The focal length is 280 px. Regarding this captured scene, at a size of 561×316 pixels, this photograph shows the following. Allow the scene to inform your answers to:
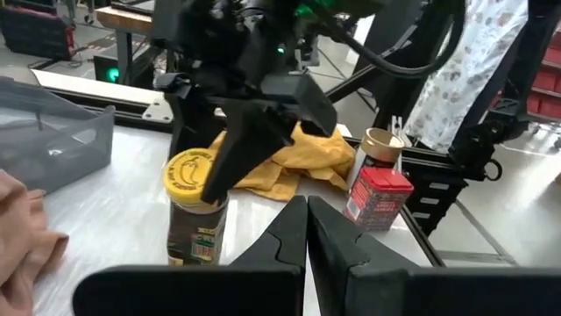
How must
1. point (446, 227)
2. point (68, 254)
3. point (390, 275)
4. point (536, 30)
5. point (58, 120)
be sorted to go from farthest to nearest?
point (446, 227)
point (536, 30)
point (58, 120)
point (68, 254)
point (390, 275)

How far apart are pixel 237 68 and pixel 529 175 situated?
12.891 feet

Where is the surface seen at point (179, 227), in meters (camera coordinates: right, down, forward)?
(-0.082, 0.053, 0.225)

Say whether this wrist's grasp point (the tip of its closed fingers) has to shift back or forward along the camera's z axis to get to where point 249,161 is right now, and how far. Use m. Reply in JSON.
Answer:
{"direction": "forward", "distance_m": 0.107}

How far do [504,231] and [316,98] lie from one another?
99.19 inches

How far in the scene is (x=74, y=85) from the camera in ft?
1.909

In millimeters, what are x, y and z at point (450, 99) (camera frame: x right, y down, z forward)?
(1546, -561, 2597)

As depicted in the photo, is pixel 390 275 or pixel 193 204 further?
pixel 193 204

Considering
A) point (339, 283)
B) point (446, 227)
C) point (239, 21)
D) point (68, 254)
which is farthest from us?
point (446, 227)

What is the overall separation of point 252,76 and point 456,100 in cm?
283.5

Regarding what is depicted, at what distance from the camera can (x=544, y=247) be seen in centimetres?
200.2

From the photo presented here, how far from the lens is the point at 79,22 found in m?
4.097

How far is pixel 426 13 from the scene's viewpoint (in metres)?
0.451

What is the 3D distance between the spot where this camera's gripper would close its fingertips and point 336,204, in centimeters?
34.9

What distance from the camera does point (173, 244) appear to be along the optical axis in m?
0.236

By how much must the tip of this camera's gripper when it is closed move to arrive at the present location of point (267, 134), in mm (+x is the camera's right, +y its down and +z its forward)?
(-21, -38, 101)

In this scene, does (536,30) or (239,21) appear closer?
(239,21)

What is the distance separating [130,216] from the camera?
1.101 ft

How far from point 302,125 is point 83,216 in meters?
0.282

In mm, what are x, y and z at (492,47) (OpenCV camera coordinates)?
(1675, -899, 2240)

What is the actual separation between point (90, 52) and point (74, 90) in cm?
352.3

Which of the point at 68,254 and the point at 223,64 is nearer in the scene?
the point at 223,64

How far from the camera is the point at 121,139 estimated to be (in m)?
0.466

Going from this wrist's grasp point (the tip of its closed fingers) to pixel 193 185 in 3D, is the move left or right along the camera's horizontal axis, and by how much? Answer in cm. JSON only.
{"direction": "left", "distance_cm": 7.7}

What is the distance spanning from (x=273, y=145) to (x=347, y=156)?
0.818 ft

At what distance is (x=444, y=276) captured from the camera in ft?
0.113

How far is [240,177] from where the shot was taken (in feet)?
0.714
